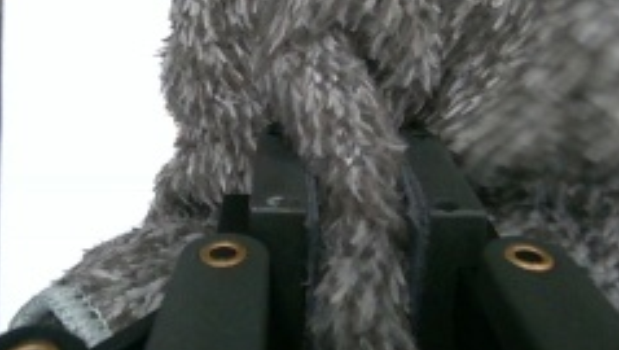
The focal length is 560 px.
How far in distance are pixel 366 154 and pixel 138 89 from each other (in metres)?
0.16

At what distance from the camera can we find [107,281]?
3.61 inches

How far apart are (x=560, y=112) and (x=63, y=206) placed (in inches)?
6.74

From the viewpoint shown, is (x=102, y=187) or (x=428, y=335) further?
(x=102, y=187)

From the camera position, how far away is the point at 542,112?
9.5 centimetres

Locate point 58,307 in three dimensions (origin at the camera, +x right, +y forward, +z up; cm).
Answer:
(-4.0, 8.9, -2.1)

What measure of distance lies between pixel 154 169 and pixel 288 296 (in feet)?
0.48

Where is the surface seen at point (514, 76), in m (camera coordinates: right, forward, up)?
(0.035, 0.097, 0.017)

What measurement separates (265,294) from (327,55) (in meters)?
0.04

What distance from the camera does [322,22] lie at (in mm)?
91

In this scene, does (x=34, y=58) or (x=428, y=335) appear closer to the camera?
(x=428, y=335)

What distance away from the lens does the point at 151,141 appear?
0.22 meters

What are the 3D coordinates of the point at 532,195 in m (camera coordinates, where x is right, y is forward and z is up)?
(0.039, 0.102, -0.003)

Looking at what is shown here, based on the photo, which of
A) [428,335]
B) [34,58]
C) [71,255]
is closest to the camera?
[428,335]

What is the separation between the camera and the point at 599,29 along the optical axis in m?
0.09

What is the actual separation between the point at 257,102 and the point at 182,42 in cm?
2.1

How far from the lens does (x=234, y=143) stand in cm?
10.2

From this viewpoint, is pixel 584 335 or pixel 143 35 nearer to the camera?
pixel 584 335

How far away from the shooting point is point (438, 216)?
0.251 feet

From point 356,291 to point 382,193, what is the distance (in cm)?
1.5

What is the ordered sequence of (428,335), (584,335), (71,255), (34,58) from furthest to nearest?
(34,58)
(71,255)
(428,335)
(584,335)

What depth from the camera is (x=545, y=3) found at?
0.10 metres

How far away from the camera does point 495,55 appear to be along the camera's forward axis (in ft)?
0.32
